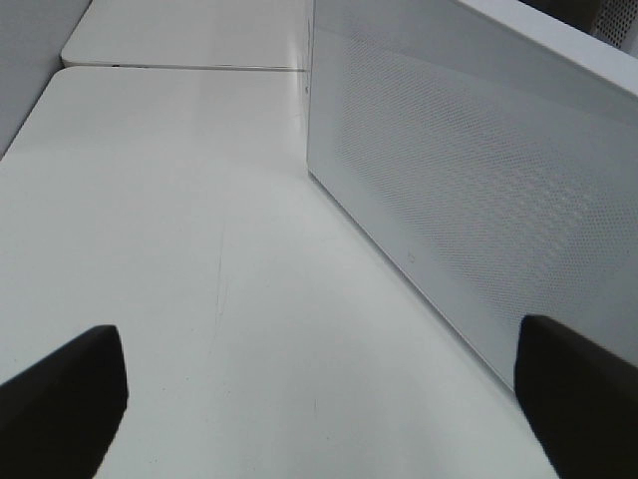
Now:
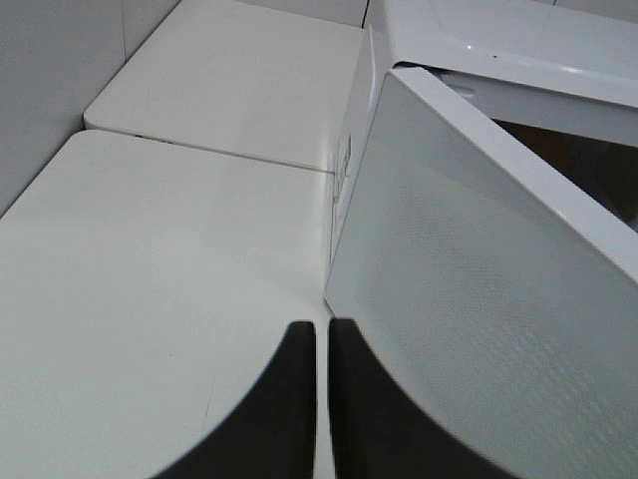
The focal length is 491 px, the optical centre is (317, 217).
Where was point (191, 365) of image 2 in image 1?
[200, 237]
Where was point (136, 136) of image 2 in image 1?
[113, 66]
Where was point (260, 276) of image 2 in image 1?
[248, 163]
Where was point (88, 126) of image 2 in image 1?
[66, 64]
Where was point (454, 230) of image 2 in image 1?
[392, 51]
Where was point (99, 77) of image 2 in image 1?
[67, 18]
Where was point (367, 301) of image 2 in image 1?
[341, 155]
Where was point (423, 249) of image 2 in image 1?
[373, 82]
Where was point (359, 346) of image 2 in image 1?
on the gripper
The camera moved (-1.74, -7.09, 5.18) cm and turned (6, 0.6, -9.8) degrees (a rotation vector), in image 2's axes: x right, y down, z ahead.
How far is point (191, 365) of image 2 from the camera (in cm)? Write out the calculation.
In image 1: (200, 237)
Lens distortion: small
With the camera's turn undone = (200, 237) rotated by (-6, -0.6, 9.8) degrees = (188, 268)
Shift in y = 268 − 365 = -97 px
Pixels from centre = 268 − 217 = 51 px
Depth = (focal length × move down − pixels from centre × move ahead) ÷ shift = (491 × (-7.09) − 51 × 5.18) ÷ (-97) = (-3481.19 − 264.18) ÷ (-97) = -3745.37 ÷ (-97) = 38.6 cm
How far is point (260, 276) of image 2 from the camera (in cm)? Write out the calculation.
In image 1: (248, 163)
Lens distortion: small
With the camera's turn undone = (248, 163) rotated by (-6, -0.6, 9.8) degrees = (249, 203)
Shift in y = 203 − 276 = -73 px
Pixels from centre = 203 − 217 = -14 px
Depth = (focal length × move down − pixels from centre × move ahead) ÷ shift = (491 × (-7.09) − (-14) × 5.18) ÷ (-73) = (-3481.19 − (-72.52)) ÷ (-73) = -3408.67 ÷ (-73) = 46.7 cm
